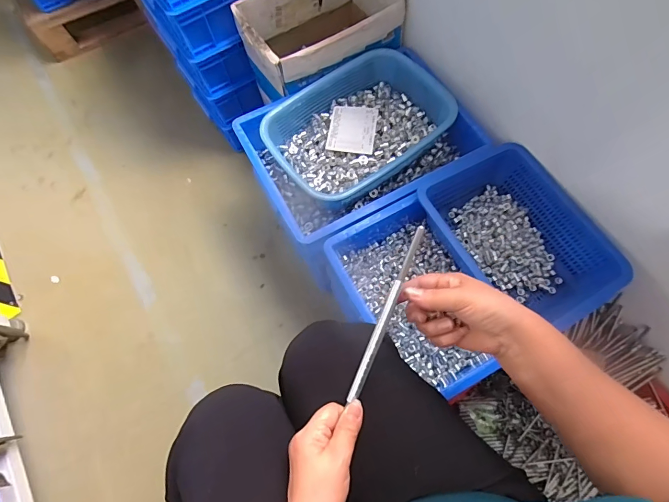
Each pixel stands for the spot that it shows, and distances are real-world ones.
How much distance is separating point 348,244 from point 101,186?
78.0cm

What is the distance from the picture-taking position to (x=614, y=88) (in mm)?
512

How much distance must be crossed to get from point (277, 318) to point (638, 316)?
0.731 meters

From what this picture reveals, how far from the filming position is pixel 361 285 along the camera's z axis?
2.184 feet

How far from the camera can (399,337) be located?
0.643 metres

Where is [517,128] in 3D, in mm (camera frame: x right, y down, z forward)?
(354, -236, 712)

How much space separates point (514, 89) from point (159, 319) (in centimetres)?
90.5

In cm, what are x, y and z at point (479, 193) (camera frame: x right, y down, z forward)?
(28.4, -11.3, 72.6)

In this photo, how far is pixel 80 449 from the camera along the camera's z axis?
0.849 meters

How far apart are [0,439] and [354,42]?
99.4 centimetres

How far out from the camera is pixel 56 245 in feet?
3.304

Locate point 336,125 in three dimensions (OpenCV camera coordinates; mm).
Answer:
(6, -247, 743)

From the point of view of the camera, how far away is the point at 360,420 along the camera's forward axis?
0.384m

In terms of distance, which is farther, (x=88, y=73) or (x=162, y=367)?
(x=88, y=73)

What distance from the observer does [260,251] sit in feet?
3.213

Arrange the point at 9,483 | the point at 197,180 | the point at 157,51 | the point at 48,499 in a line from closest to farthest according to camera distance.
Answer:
the point at 9,483 < the point at 48,499 < the point at 197,180 < the point at 157,51

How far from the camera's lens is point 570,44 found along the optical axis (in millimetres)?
542

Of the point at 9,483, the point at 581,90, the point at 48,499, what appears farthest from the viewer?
the point at 48,499

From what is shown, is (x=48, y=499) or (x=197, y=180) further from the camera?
(x=197, y=180)

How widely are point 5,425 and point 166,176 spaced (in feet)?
2.146

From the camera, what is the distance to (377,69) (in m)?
0.786

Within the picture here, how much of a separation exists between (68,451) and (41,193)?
67.2 cm
